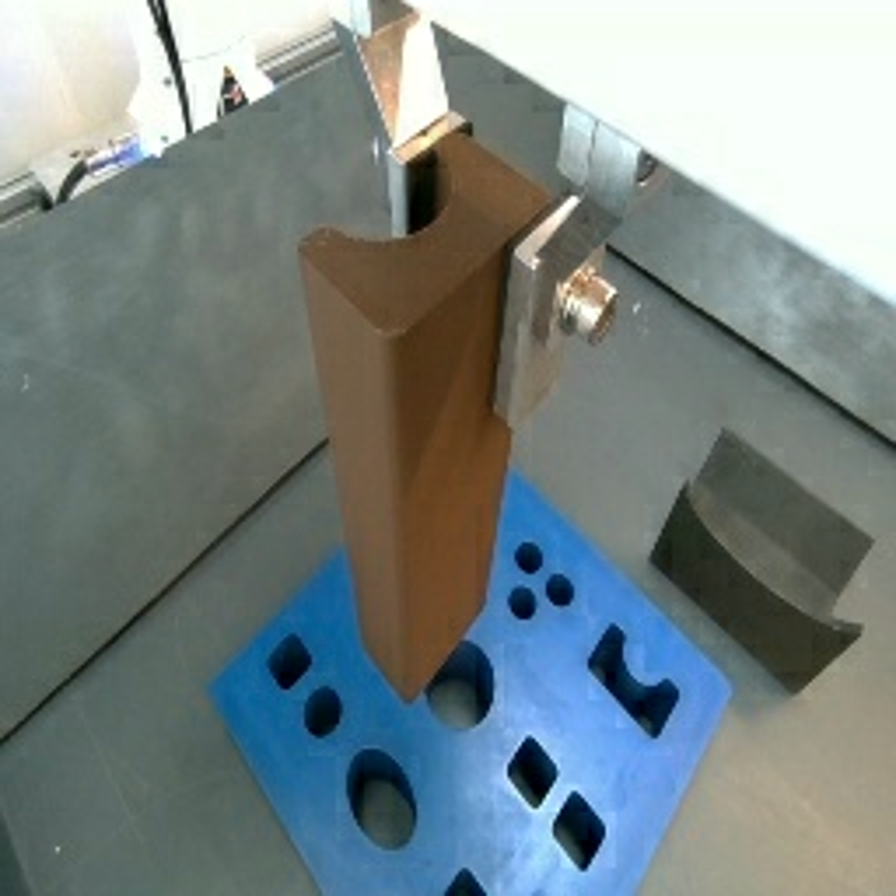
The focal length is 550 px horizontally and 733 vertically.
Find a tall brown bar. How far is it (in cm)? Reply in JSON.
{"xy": [414, 439], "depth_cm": 12.9}
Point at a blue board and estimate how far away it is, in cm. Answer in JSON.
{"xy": [334, 666], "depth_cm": 33.5}
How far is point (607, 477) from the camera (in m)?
0.469
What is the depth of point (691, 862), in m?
0.332
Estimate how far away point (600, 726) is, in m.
0.321
